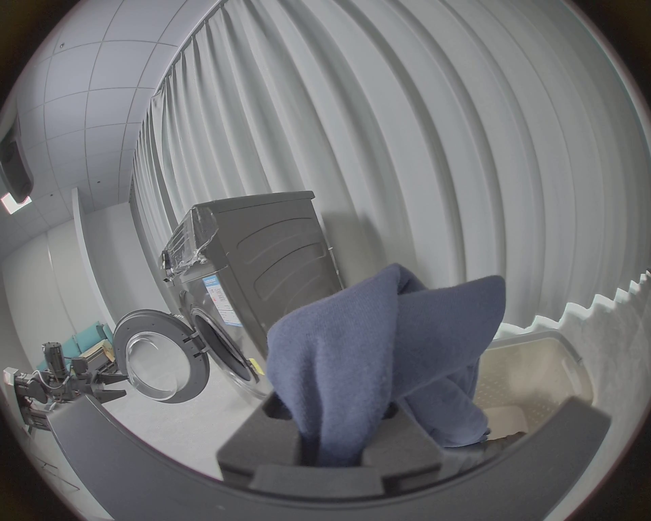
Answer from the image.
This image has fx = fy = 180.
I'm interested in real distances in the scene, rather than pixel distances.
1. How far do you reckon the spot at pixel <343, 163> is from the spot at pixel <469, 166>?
approx. 47.5 centimeters
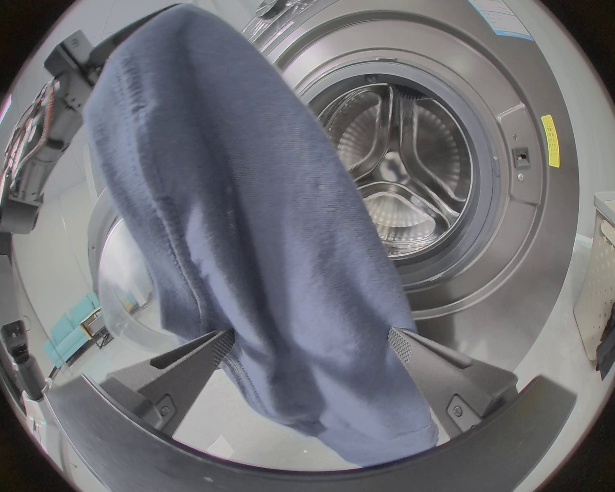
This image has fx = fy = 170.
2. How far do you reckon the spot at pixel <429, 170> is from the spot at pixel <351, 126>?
approx. 24.3 centimeters
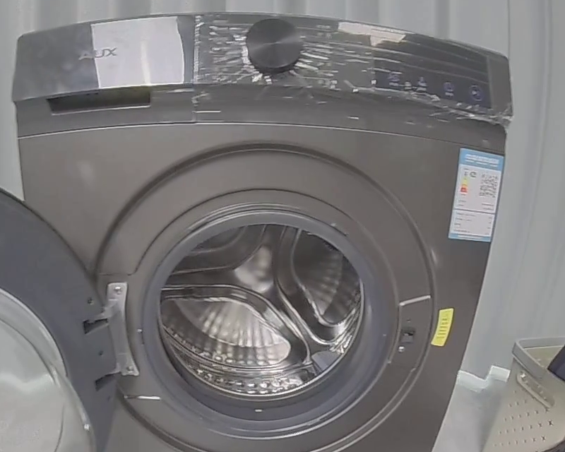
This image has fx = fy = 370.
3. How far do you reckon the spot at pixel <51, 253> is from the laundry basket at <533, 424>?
approx. 89.6 centimeters
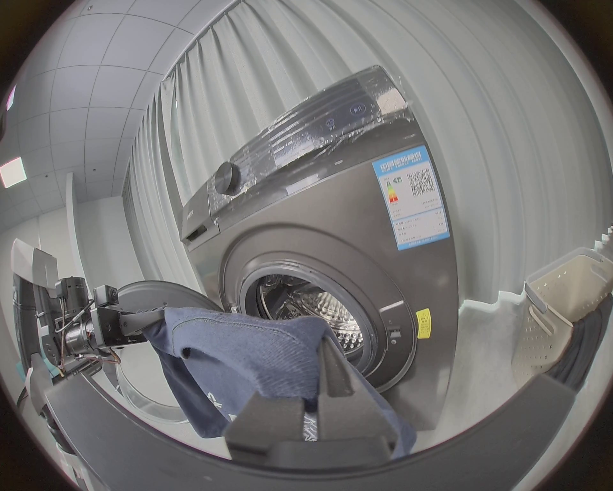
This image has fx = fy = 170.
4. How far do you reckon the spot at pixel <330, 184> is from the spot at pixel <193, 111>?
approx. 159.7 centimeters
